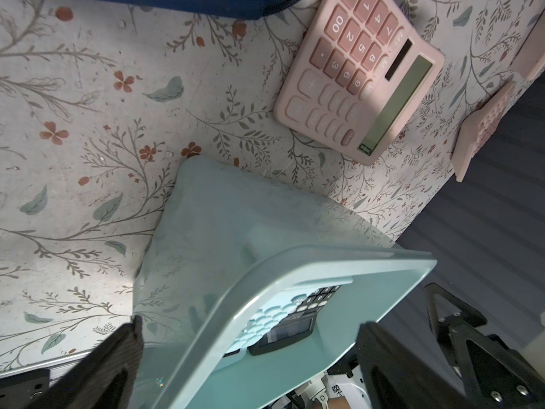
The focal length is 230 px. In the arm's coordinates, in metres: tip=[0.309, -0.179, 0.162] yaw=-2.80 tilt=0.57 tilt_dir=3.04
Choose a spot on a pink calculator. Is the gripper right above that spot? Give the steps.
Pink calculator: pixel (358, 78)
Where the gripper would land: (158, 164)
Error right in the image ~ 0.186 m
Error up in the image ~ 0.046 m
Image right, in the arm's axes = (cos(yaw), sin(yaw)) = (cos(-2.80), sin(-2.80)) = (-0.942, -0.335)
Image up, in the arm's axes = (-sin(yaw), cos(yaw)) = (0.335, -0.942)
Move = error right * image right + error up * image up = 0.186 * (-0.942, -0.335) + 0.046 * (0.335, -0.942) = (-0.160, -0.106) m
Target = tip + move = (0.309, -0.179) + (-0.160, -0.106) = (0.149, -0.285) m
Distance to move = sqrt((-0.160)**2 + (-0.106)**2) = 0.192 m
Lined up (within 0.02 m)? 0.192 >= 0.02, so no
